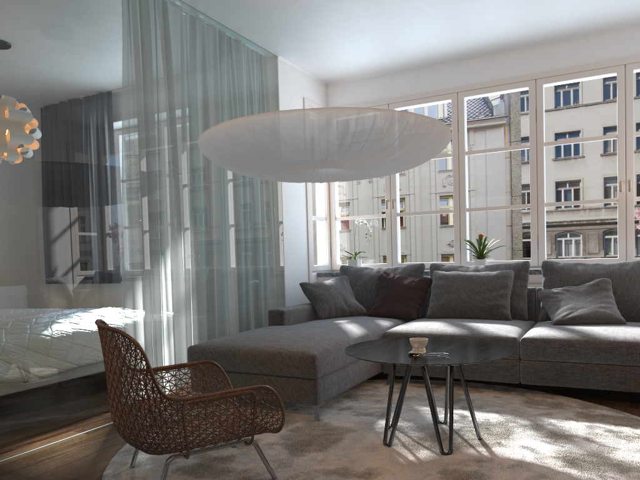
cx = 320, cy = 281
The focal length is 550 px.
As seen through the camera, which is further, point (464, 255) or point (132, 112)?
point (464, 255)

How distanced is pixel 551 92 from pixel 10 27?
199 ft

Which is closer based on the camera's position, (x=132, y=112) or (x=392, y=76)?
(x=132, y=112)

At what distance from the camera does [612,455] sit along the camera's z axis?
2515 mm

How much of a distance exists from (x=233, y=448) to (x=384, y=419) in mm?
909

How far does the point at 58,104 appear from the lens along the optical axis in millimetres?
3012

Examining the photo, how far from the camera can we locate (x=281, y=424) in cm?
233

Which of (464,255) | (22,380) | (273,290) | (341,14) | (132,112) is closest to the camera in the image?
(22,380)

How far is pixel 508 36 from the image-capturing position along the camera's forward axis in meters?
4.69

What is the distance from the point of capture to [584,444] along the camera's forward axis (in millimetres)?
2680

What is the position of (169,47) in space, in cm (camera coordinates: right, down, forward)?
(-103, -159, 377)

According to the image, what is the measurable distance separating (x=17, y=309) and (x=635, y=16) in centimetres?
486

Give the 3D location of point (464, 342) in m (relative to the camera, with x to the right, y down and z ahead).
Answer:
(0.78, 0.33, 2.99)

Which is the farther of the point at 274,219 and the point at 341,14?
the point at 274,219

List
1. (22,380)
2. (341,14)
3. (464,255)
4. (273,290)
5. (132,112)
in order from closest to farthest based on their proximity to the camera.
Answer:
(22,380), (132,112), (341,14), (273,290), (464,255)

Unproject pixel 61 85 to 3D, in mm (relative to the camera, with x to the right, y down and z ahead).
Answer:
(-1417, -1076, 3030)

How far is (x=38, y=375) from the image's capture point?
2896 mm

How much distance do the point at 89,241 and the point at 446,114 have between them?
62.0m

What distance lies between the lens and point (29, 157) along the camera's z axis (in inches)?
113

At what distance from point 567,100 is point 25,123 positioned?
197 ft

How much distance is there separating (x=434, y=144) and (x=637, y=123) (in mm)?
57361

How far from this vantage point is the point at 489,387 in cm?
389

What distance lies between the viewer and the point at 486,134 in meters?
58.3
